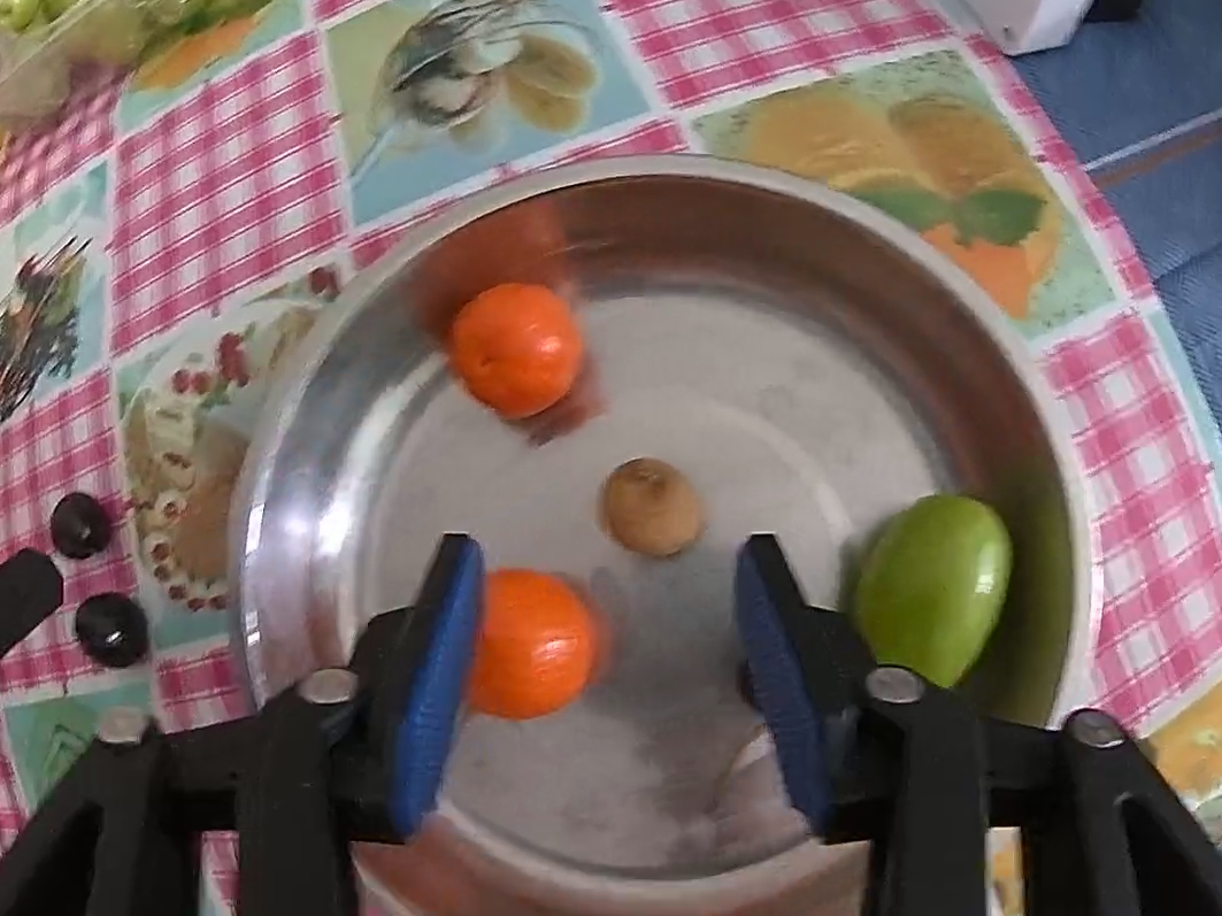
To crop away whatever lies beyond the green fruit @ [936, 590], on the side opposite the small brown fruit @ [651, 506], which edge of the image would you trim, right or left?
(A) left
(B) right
B
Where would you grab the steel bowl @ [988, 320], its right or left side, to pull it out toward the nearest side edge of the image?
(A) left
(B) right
B
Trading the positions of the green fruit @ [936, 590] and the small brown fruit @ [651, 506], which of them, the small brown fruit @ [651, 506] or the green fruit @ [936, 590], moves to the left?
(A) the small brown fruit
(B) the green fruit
B
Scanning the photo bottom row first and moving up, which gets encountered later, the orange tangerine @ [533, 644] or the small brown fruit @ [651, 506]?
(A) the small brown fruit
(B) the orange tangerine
A
